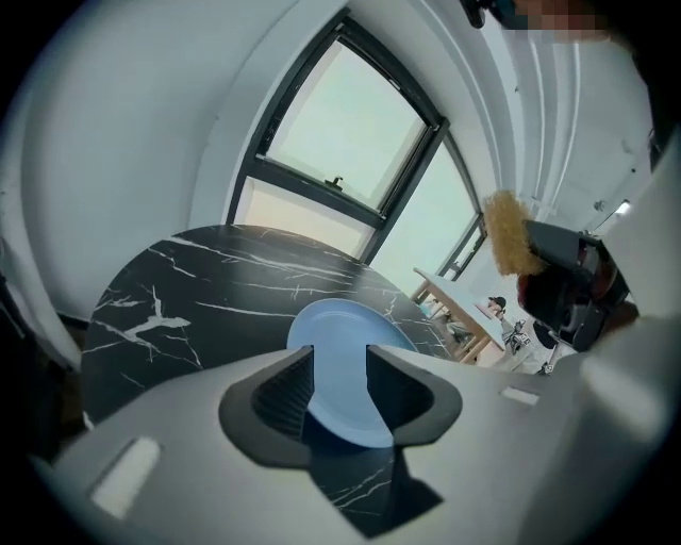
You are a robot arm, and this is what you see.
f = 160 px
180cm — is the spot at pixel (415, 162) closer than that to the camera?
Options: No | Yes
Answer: Yes
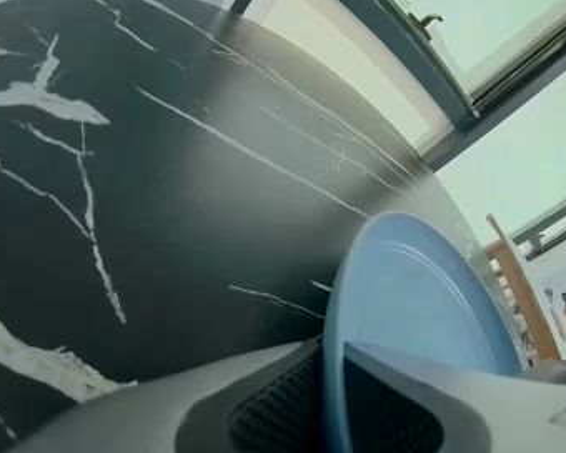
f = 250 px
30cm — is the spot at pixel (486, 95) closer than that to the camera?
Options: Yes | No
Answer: No
